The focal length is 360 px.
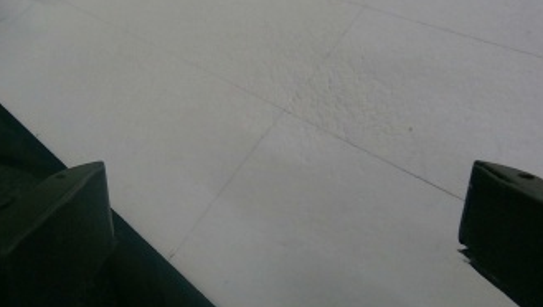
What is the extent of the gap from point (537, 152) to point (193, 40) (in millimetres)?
220

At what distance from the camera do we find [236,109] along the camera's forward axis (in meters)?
0.227

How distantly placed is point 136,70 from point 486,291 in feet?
0.827

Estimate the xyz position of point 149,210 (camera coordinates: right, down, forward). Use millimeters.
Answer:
(-73, 34, 209)

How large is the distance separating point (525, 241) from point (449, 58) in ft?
0.510

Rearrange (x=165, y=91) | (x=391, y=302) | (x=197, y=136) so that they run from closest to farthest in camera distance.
(x=391, y=302), (x=197, y=136), (x=165, y=91)

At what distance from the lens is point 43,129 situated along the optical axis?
0.260 m

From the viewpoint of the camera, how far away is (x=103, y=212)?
86 mm

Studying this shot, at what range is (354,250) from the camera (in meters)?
0.174

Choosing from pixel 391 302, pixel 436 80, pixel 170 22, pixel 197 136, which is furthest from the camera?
pixel 170 22

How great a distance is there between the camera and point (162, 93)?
0.249 meters

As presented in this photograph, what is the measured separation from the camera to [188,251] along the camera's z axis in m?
0.193

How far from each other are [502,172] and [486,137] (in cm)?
10.9

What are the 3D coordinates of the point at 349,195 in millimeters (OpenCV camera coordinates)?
(39, 21, 186)

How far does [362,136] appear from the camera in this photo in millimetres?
199

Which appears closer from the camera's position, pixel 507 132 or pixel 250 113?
pixel 507 132

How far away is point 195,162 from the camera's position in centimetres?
21.7

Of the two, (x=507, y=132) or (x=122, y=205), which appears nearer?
(x=507, y=132)

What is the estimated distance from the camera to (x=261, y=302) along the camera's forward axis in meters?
0.173

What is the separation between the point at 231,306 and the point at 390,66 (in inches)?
6.28

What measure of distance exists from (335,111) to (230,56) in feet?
0.288

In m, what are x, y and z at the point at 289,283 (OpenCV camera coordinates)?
(0.008, 0.062, 0.174)

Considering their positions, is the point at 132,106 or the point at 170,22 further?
the point at 170,22
